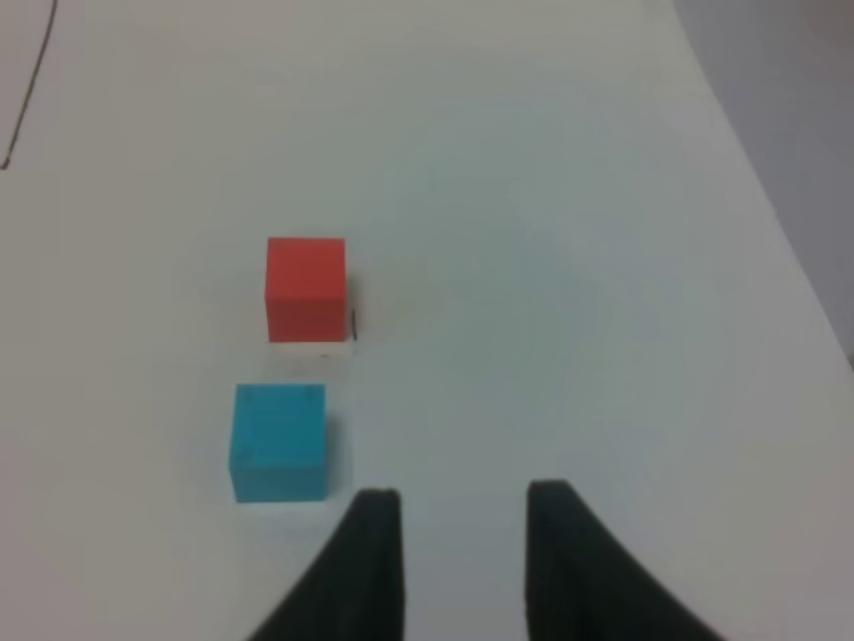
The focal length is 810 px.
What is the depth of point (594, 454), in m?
0.412
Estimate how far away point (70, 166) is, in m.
0.503
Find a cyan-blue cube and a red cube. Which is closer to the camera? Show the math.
Cyan-blue cube: at (276, 457), depth ≈ 35.3 cm
Red cube: at (307, 267), depth ≈ 41.6 cm
Comparison: 35.3 < 41.6
Answer: cyan-blue cube
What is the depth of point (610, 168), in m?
0.555
